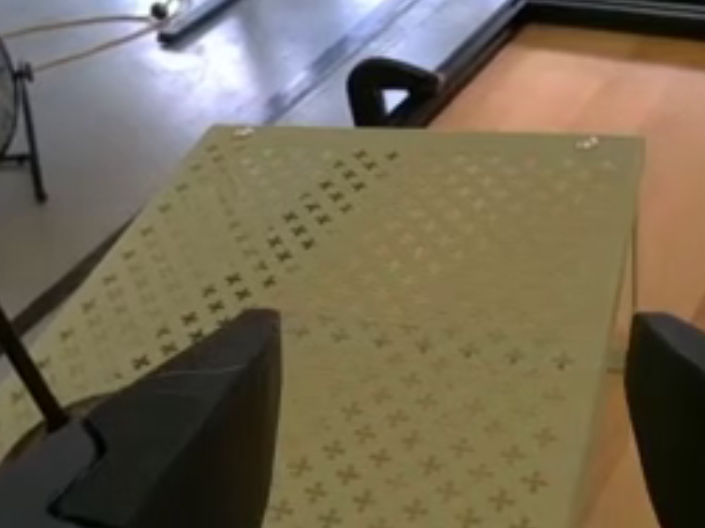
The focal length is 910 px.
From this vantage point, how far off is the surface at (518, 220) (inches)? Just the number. 14.4
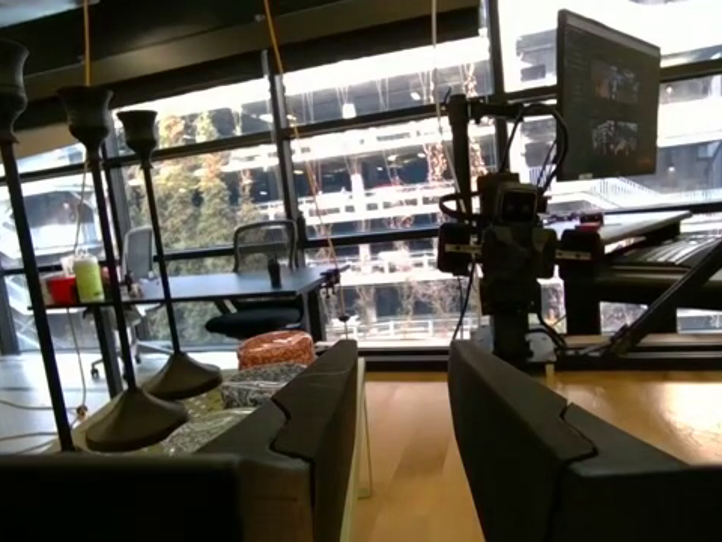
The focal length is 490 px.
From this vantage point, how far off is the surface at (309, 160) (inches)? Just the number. 138.8
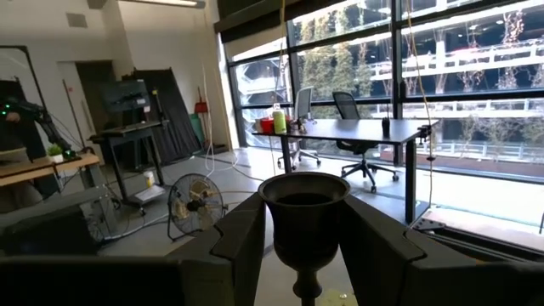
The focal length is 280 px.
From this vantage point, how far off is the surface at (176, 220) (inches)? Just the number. 99.0
